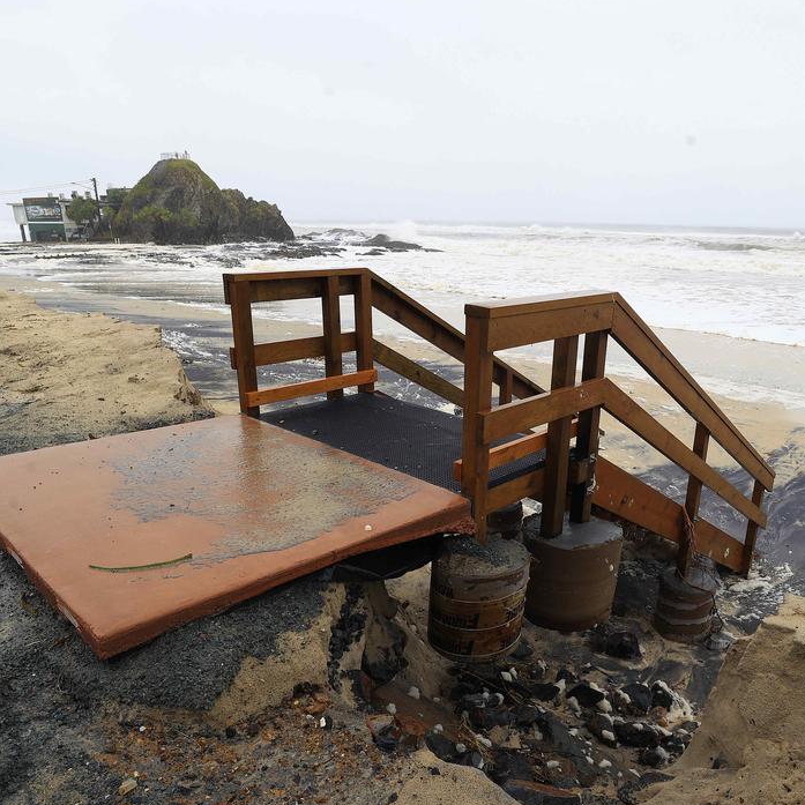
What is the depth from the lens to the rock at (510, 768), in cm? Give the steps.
Edges: (485, 764), (544, 764)
Actual size across the line of sight ≈ 27.4 cm
Size in pixels = 544 - 485 = 59 px
Focal length ≈ 650 px
Depth = focal length * actual size / size in pixels = 650 * 27.4 / 59 = 301.9 cm
